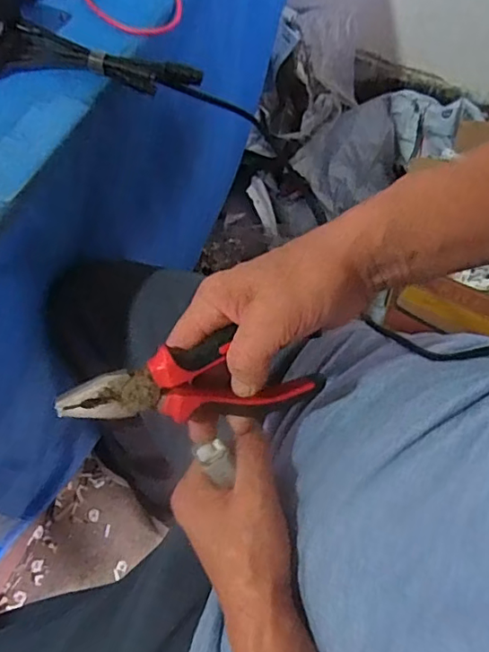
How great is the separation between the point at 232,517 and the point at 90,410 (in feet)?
0.339

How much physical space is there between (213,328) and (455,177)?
0.158m

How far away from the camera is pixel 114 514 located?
90.3 cm

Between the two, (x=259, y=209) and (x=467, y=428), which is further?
(x=259, y=209)

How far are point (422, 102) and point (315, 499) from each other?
89.1cm

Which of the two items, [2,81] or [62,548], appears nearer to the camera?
[2,81]

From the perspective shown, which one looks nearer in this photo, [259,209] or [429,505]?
[429,505]

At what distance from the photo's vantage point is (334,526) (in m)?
0.286

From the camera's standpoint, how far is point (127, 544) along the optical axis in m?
0.881

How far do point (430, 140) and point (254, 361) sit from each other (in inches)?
35.78

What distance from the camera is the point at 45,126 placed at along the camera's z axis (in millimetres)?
443

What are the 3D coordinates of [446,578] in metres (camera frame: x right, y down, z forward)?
(0.090, 0.113, 0.235)

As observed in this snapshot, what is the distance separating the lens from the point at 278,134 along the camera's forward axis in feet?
3.347

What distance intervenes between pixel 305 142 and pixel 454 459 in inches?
34.29

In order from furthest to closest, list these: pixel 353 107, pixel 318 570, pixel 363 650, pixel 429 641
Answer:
1. pixel 353 107
2. pixel 318 570
3. pixel 363 650
4. pixel 429 641

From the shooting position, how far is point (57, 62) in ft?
1.541

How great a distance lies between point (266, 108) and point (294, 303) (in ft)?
2.622

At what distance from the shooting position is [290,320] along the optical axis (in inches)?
11.31

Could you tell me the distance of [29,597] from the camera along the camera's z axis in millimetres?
826

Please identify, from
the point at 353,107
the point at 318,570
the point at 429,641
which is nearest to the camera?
the point at 429,641

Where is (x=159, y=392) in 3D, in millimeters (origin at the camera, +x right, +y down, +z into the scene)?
(-49, 39, 309)

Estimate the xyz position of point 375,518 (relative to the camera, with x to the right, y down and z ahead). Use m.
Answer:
(0.067, 0.100, 0.273)

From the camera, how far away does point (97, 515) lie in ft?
2.945
